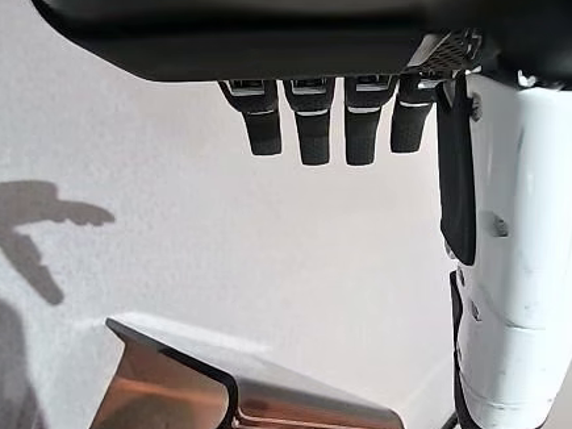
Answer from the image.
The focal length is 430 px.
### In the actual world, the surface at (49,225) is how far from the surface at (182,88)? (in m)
0.34 meters

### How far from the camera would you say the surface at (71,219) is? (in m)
0.62 meters from the camera.

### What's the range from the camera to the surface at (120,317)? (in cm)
Estimated at 65 centimeters.

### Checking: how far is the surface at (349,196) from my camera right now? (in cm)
Estimated at 107 centimeters.

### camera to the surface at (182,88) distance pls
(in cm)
Roughly 81 centimeters from the viewpoint.

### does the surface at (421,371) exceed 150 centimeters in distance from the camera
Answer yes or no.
no

